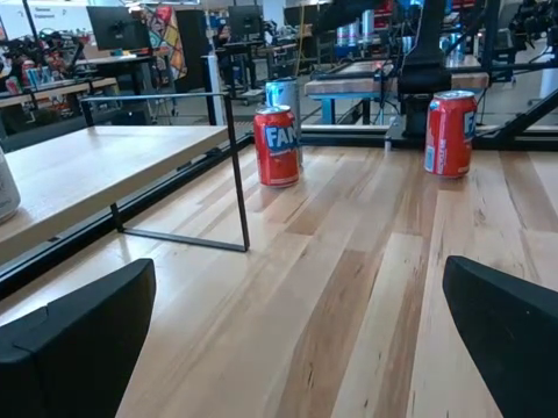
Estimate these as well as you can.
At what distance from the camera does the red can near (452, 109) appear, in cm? Roughly 53.3 centimetres
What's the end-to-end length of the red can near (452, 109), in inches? Roughly 4.9 inches
